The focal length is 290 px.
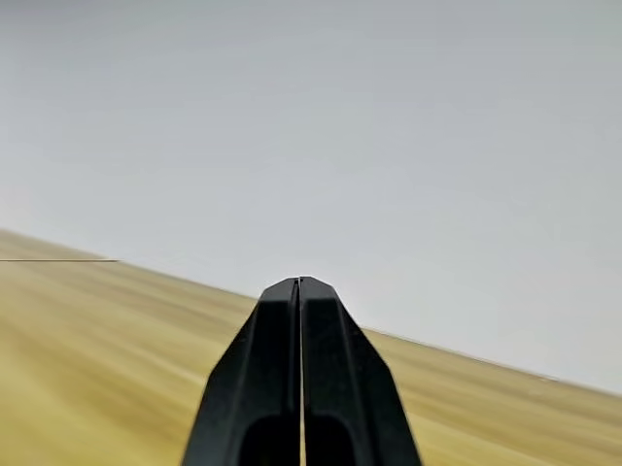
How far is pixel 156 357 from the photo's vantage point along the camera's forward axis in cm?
40.9

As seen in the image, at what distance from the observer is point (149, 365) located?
38.9 cm

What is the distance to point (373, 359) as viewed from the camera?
0.212ft

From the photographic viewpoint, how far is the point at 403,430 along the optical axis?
5.2cm

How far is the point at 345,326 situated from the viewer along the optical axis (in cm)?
6.9

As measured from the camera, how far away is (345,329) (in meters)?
0.069
